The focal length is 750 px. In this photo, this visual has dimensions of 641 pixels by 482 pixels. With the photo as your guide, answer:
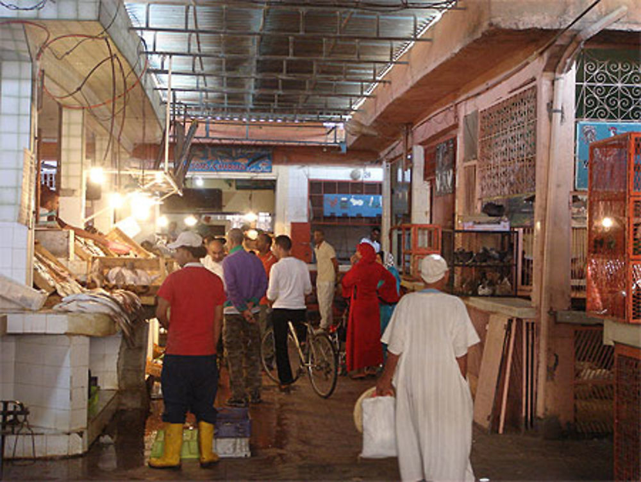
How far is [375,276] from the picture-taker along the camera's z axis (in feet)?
32.0

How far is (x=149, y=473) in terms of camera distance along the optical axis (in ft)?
19.0

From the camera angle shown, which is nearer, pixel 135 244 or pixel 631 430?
pixel 631 430

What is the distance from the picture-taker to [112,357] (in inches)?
318

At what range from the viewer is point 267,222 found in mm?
25078

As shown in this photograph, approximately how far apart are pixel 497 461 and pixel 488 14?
4.01 metres

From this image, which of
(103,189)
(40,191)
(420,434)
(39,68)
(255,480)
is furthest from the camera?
(103,189)

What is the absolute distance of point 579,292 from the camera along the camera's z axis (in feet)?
25.4

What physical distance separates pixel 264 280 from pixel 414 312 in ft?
12.7

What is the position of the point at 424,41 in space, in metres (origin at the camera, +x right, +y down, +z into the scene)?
(1.23, -2.35, 8.84)

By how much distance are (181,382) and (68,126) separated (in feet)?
19.6

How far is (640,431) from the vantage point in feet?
15.9

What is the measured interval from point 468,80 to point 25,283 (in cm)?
578

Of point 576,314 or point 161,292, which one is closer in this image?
point 161,292

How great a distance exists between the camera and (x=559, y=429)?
23.5 feet

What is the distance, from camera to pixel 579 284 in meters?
7.96

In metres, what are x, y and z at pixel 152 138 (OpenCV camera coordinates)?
(-3.45, -2.09, 15.37)

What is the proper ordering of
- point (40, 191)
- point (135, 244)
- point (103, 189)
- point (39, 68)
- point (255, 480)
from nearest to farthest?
point (255, 480) → point (39, 68) → point (40, 191) → point (135, 244) → point (103, 189)

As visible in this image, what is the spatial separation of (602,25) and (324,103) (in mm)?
7129

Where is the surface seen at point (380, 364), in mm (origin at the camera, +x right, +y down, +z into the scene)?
(799, 1642, 9984)

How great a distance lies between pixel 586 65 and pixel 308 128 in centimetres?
1046

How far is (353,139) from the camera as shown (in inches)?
607

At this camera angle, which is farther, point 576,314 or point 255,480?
point 576,314
